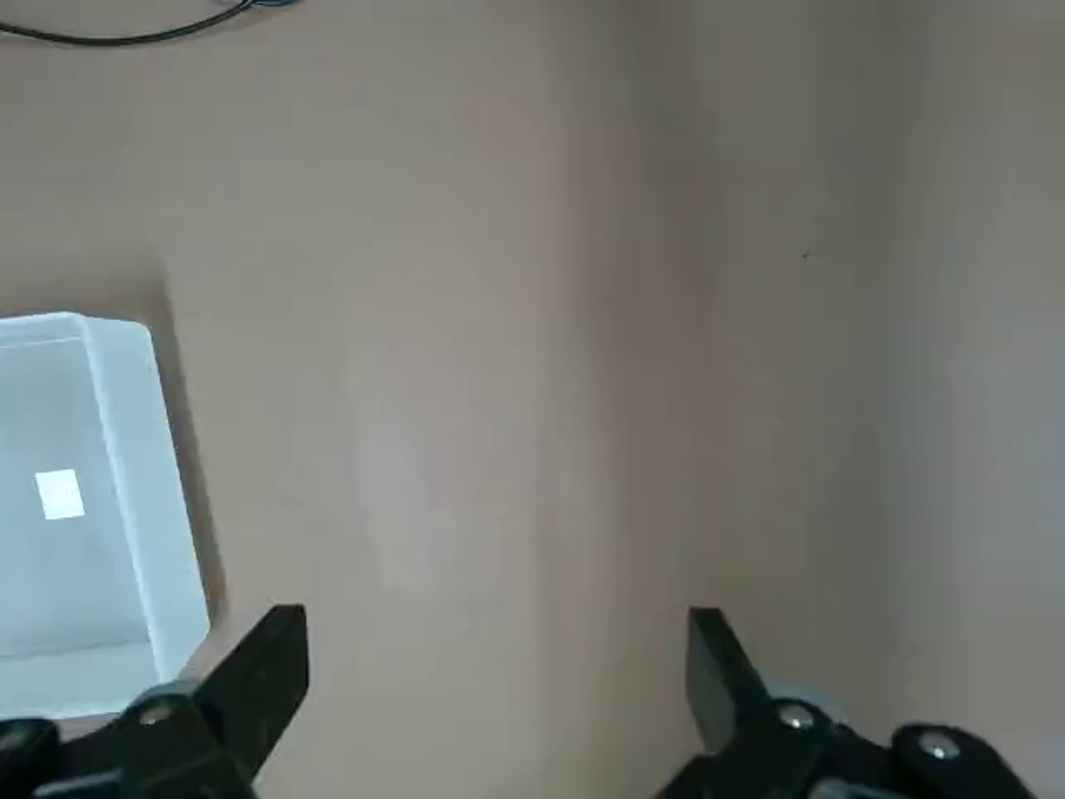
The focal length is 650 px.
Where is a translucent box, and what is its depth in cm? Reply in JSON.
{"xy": [102, 590], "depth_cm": 60.4}
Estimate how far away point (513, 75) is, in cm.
55.6
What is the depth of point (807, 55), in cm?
56.0
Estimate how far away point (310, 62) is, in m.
0.550
